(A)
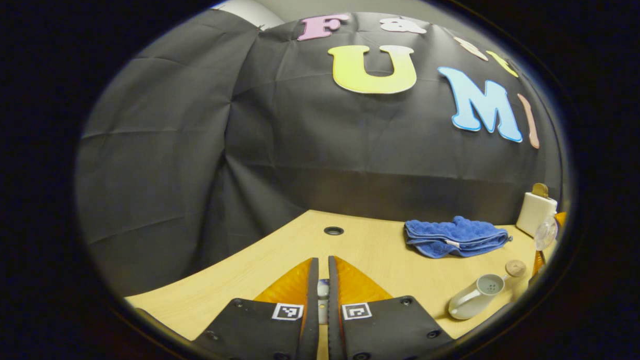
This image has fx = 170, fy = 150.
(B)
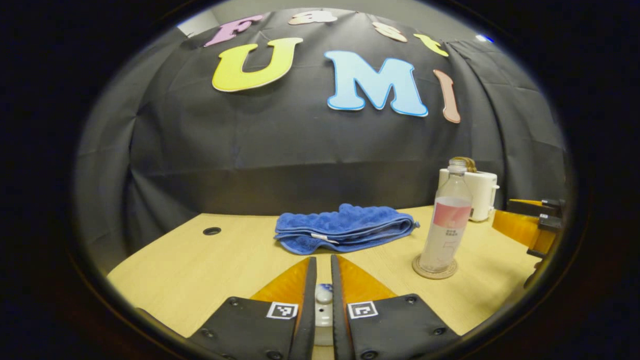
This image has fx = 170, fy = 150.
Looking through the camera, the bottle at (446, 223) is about 17 centimetres away.
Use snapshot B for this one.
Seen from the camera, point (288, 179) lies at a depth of 51 centimetres.
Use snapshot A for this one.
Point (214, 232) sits 61 centimetres from the camera.
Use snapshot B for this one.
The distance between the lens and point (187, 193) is 49 centimetres.
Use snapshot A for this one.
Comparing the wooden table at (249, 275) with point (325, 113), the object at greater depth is point (325, 113).
